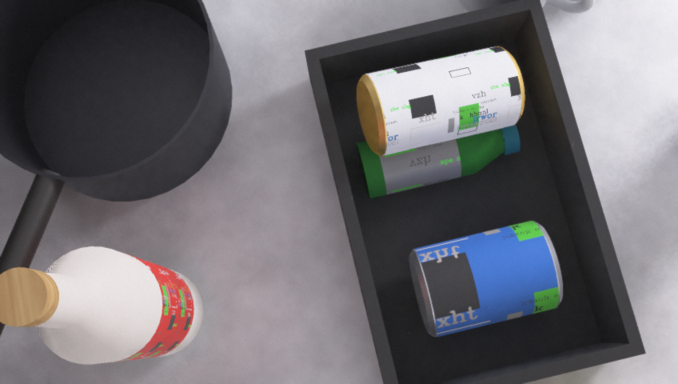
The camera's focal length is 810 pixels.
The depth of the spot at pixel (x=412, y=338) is 69.6 centimetres.
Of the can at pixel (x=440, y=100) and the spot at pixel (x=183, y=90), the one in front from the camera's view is the can at pixel (x=440, y=100).
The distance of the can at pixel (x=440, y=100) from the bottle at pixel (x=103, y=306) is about 29.2 centimetres.
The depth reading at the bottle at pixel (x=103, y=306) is 48.4 centimetres.
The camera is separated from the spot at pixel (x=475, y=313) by 63.6 centimetres.
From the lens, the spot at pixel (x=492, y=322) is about 65.1 centimetres away.
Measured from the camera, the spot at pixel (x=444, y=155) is 67.4 centimetres away.
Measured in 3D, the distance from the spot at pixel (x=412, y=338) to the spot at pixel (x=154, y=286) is 24.7 centimetres.
